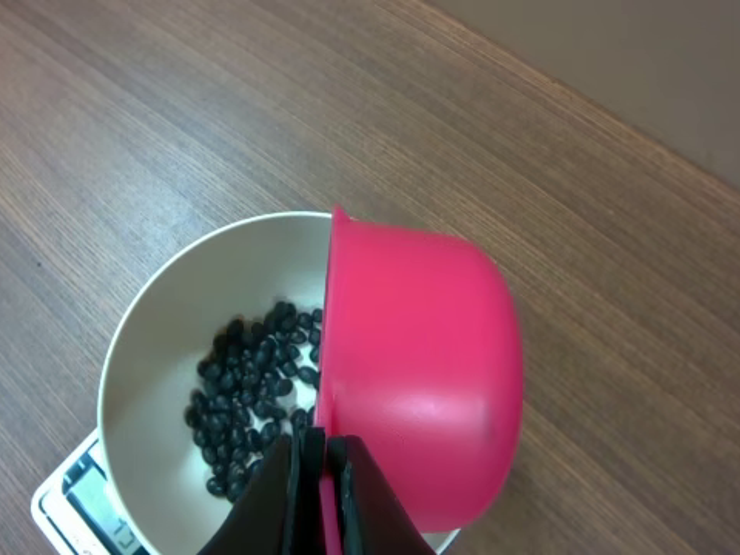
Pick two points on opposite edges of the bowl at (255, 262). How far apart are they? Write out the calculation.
Physical size ≈ 14.1 cm
Edge pixels: (128, 519), (264, 217)
Apparent size = √((264 - 128)² + (519 - 217)²) = 331 px
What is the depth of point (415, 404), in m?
0.104
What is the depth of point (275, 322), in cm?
27.9
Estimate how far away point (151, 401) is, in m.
0.240
